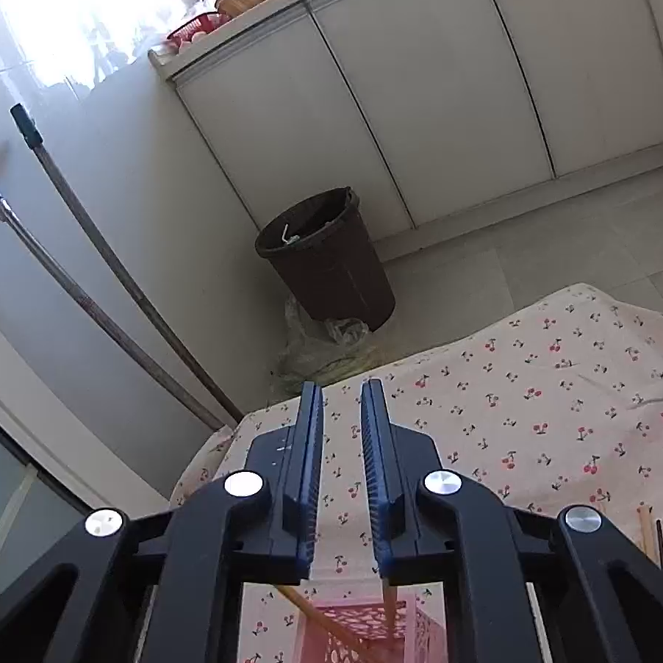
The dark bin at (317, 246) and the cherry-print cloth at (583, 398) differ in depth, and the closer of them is the cherry-print cloth.
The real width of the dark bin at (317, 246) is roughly twenty-one centimetres.
